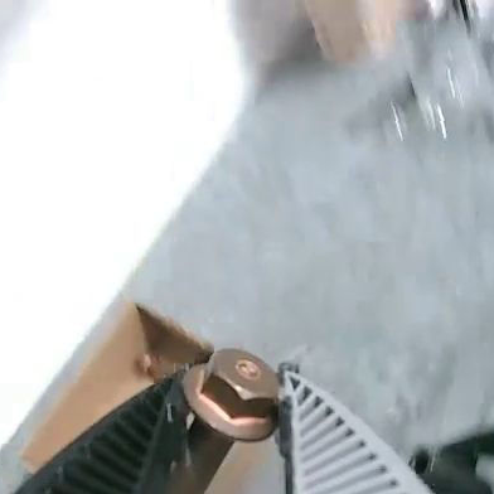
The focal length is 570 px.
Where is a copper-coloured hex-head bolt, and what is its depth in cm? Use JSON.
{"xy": [232, 391], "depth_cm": 11.4}
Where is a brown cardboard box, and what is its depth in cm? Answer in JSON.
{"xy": [111, 377], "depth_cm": 47.7}
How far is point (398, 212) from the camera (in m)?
0.46
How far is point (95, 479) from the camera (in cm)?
9.5
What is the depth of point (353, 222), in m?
0.47
